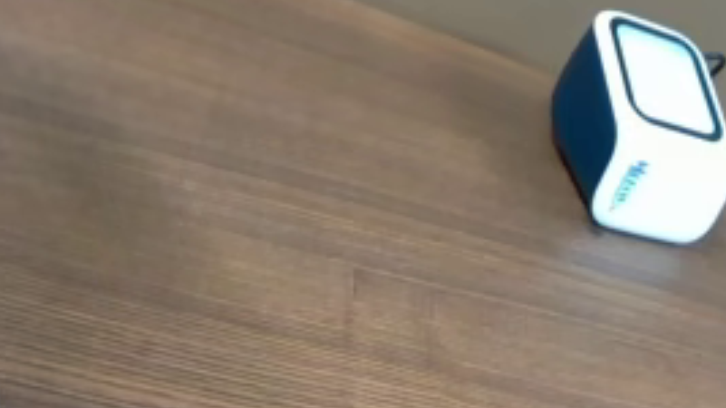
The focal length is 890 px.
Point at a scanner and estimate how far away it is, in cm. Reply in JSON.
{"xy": [643, 129], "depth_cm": 50.0}
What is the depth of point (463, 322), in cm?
39.3
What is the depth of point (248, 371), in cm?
31.9
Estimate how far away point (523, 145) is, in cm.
56.1
